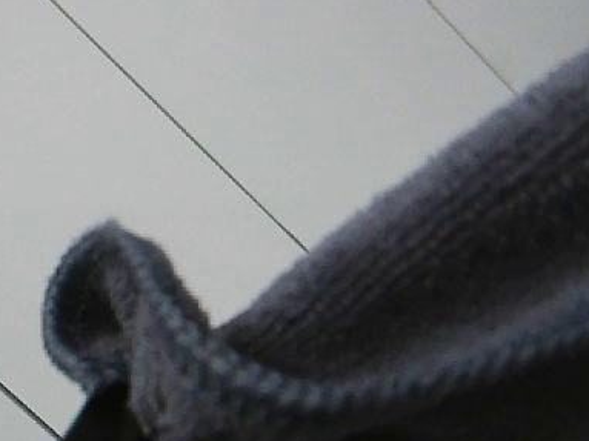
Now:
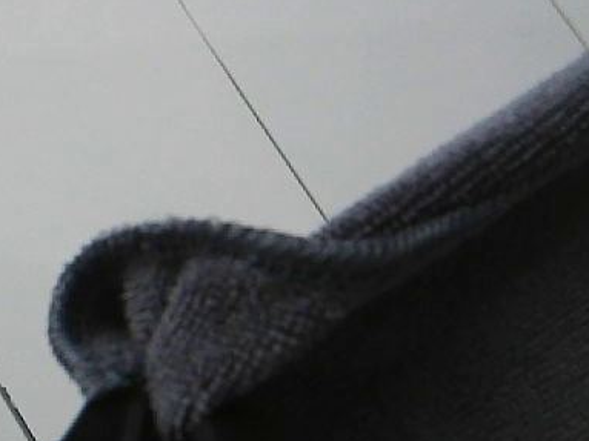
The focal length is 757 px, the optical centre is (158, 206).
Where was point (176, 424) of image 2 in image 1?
on the gripper
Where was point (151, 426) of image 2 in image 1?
on the gripper
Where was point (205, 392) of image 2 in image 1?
on the gripper
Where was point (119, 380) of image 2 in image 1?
on the gripper
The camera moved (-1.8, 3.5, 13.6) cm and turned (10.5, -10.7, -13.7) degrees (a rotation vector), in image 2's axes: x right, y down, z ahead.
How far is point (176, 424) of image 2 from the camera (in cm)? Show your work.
Same point in image 1: it moves with the camera, so can't triangulate
Depth by eye ≈ 9.7 cm
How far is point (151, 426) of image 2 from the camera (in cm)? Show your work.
Same point in image 1: it moves with the camera, so can't triangulate
Depth by eye ≈ 9.8 cm
